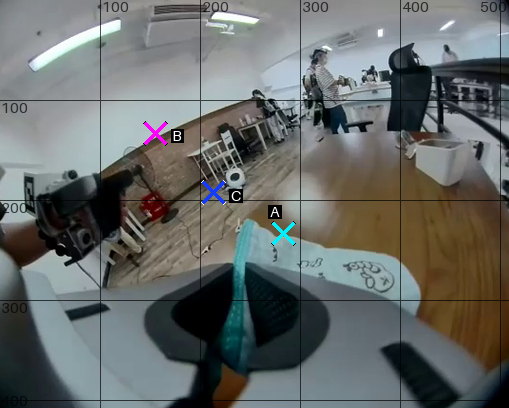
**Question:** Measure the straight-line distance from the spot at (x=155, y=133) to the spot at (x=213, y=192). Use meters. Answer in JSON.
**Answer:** {"answer_m": 1.77}

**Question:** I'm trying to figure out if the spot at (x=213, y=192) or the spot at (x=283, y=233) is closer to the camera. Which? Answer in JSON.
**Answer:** {"answer": "spot at (x=283, y=233)"}

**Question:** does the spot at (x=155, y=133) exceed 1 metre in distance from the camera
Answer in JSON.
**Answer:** {"answer": true}

